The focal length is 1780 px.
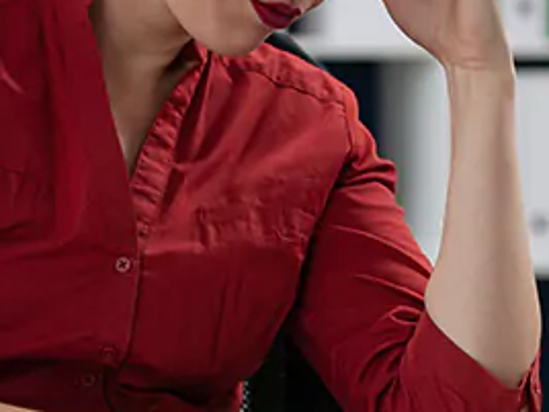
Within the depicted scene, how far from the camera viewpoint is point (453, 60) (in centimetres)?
135

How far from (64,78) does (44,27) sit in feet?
0.14

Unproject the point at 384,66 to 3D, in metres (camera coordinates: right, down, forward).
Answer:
(0.20, -0.25, 3.16)

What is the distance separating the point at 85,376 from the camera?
1324 millimetres

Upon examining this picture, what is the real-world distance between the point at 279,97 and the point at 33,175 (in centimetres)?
24

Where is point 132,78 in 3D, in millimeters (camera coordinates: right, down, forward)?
(-111, -99, 1381)

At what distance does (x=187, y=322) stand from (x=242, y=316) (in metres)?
0.04

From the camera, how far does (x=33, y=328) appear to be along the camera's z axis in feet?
4.26

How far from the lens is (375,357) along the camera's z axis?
133 cm

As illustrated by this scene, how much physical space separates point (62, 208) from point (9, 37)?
0.43ft

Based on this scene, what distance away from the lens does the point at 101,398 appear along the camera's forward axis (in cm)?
133

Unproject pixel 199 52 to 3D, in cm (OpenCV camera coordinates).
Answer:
(-6, -12, 142)

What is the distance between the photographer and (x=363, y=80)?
3.18m

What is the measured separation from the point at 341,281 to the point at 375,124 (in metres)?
1.81

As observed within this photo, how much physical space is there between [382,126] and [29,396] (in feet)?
6.24

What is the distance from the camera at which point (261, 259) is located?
1353 mm

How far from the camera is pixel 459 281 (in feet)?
4.18

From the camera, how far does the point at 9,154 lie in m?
1.28
